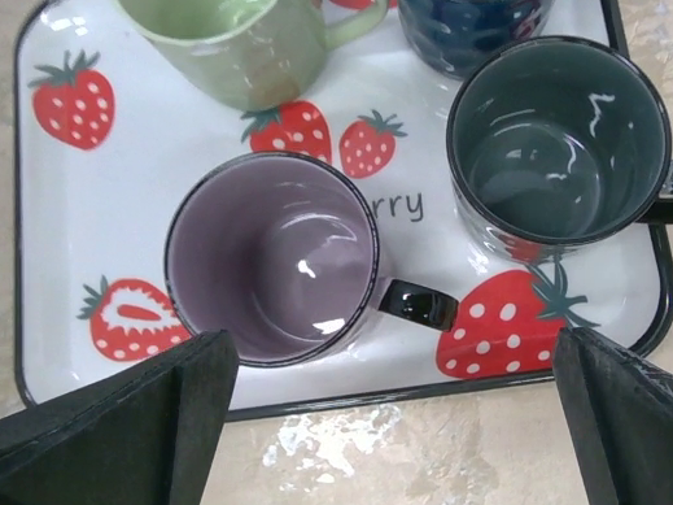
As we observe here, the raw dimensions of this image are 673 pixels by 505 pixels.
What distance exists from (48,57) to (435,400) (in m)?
0.310

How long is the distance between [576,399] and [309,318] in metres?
0.191

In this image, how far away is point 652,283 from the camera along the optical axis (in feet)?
0.879

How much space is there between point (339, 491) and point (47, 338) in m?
0.183

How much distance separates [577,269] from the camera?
28.6 cm

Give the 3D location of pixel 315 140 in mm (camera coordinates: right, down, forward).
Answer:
(-11, -65, 330)

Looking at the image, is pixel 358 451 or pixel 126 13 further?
pixel 358 451

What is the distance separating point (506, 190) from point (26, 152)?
0.280 metres

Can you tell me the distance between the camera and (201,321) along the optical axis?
24.3 cm

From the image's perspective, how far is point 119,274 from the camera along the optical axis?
0.342m

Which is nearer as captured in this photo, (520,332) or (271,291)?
(520,332)

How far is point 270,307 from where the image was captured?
1.010 feet

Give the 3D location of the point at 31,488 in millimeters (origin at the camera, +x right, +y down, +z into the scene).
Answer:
(-40, 31, 80)

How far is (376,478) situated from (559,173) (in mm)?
192

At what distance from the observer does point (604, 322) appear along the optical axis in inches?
10.95

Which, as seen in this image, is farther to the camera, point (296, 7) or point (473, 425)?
point (473, 425)

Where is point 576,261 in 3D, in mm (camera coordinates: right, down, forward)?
(130, 5, 287)

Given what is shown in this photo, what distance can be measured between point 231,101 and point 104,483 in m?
0.256

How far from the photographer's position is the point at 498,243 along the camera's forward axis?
255mm

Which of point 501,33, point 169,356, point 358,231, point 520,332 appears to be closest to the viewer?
point 169,356

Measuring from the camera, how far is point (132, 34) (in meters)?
0.365

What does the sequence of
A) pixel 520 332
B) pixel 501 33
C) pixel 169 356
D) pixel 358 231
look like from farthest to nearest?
pixel 358 231
pixel 520 332
pixel 501 33
pixel 169 356

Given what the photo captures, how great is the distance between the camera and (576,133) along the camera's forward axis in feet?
0.927
